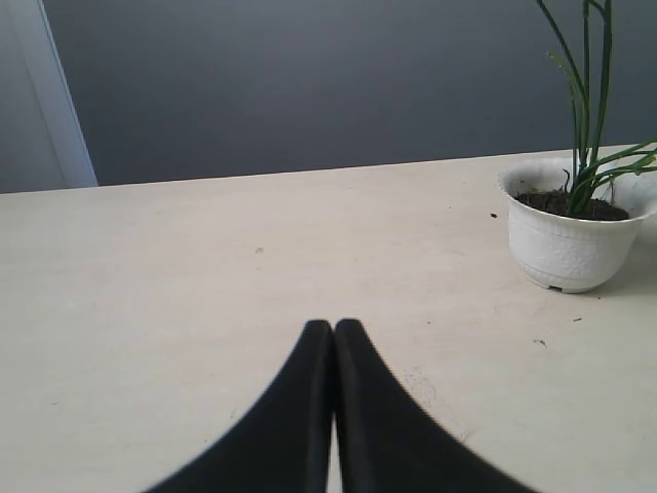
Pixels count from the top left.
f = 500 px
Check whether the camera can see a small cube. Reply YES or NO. NO.
Where along the depth axis is point (108, 309), counting from the camera? About 46.2 centimeters.
Does the photo show a pot? Reply YES or NO. YES.
As seen in the photo, which lies farther from the camera: point (151, 134) or point (650, 226)? Point (151, 134).
